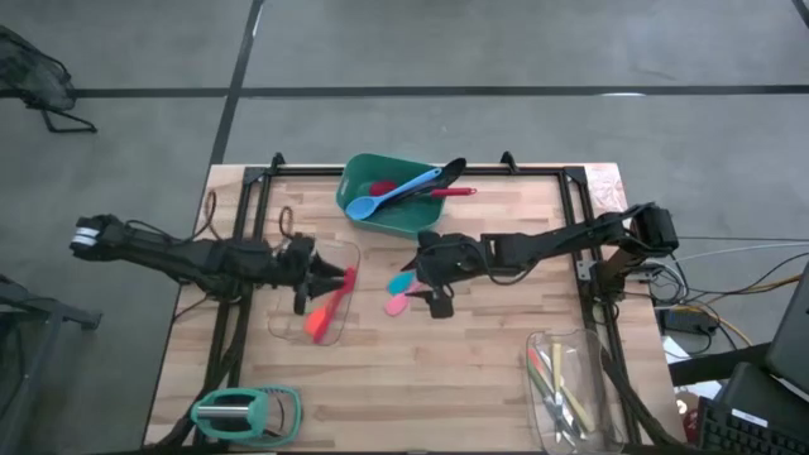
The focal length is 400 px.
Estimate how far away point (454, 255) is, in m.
0.733
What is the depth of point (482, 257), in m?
0.761
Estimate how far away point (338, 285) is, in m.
0.815
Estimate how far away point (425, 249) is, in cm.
86.7
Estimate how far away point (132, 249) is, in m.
0.754
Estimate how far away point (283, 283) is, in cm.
79.7
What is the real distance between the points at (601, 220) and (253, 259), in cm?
60.3
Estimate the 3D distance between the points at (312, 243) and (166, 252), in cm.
27.5
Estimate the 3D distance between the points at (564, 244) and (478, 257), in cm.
15.3
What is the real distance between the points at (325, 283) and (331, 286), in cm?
1.6
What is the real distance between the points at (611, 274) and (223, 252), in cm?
79.5
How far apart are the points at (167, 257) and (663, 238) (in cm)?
88.3
